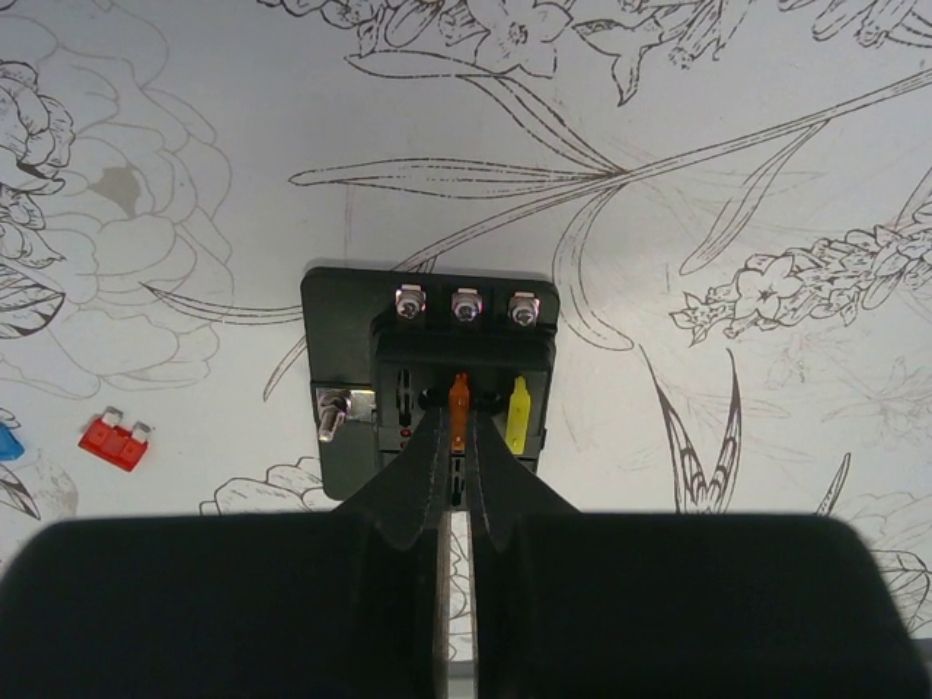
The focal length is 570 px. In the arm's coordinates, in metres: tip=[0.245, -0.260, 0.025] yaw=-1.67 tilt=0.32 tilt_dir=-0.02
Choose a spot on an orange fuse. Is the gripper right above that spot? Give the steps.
Orange fuse: pixel (460, 386)
Spot straight below the gripper: (444, 402)
Error right in the image ≈ 0.004 m
Error up in the image ≈ 0.007 m
Image right, in the arm's axes = (cos(yaw), sin(yaw)) = (cos(-1.67), sin(-1.67)) = (-0.099, -0.995)
Image up, in the arm's axes = (-sin(yaw), cos(yaw)) = (0.995, -0.099)
Move = error right * image right + error up * image up = 0.004 * (-0.099, -0.995) + 0.007 * (0.995, -0.099) = (0.007, -0.005) m
Goal = tip + move = (0.245, -0.260) + (0.007, -0.005) = (0.252, -0.265) m
Distance to move = sqrt(0.007^2 + (-0.005)^2) = 0.009 m
Lined up (within 0.02 m)? 0.009 < 0.02, so yes
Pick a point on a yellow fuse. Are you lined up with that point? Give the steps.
Yellow fuse: pixel (519, 407)
Spot straight below the gripper: (444, 402)
Error right in the image ≈ 0.020 m
Error up in the image ≈ 0.002 m
Image right, in the arm's axes = (cos(yaw), sin(yaw)) = (cos(-1.67), sin(-1.67)) = (-0.099, -0.995)
Image up, in the arm's axes = (-sin(yaw), cos(yaw)) = (0.995, -0.099)
Move = error right * image right + error up * image up = 0.020 * (-0.099, -0.995) + 0.002 * (0.995, -0.099) = (0.000, -0.020) m
Goal = tip + move = (0.245, -0.260) + (0.000, -0.020) = (0.245, -0.280) m
Distance to move = sqrt(0.000^2 + (-0.020)^2) = 0.02000 m
Lined up (within 0.02 m)? 0.02000 >= 0.02, so no
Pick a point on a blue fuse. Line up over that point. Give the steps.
Blue fuse: pixel (10, 450)
Spot straight below the gripper: (444, 402)
Error right in the image ≈ -0.153 m
Error up in the image ≈ -0.038 m
Image right, in the arm's axes = (cos(yaw), sin(yaw)) = (cos(-1.67), sin(-1.67)) = (-0.099, -0.995)
Image up, in the arm's axes = (-sin(yaw), cos(yaw)) = (0.995, -0.099)
Move = error right * image right + error up * image up = -0.153 * (-0.099, -0.995) + (-0.038) * (0.995, -0.099) = (-0.023, 0.156) m
Goal = tip + move = (0.245, -0.260) + (-0.023, 0.156) = (0.222, -0.104) m
Distance to move = sqrt((-0.023)^2 + 0.156^2) = 0.158 m
Lined up before moving (within 0.02 m)? 0.158 >= 0.02, so no
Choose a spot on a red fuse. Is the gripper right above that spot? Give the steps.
Red fuse: pixel (108, 440)
Spot straight below the gripper: (444, 402)
Error right in the image ≈ -0.115 m
Error up in the image ≈ -0.032 m
Image right, in the arm's axes = (cos(yaw), sin(yaw)) = (cos(-1.67), sin(-1.67)) = (-0.099, -0.995)
Image up, in the arm's axes = (-sin(yaw), cos(yaw)) = (0.995, -0.099)
Move = error right * image right + error up * image up = -0.115 * (-0.099, -0.995) + (-0.032) * (0.995, -0.099) = (-0.020, 0.118) m
Goal = tip + move = (0.245, -0.260) + (-0.020, 0.118) = (0.225, -0.142) m
Distance to move = sqrt((-0.020)^2 + 0.118^2) = 0.120 m
Lined up (within 0.02 m)? 0.120 >= 0.02, so no
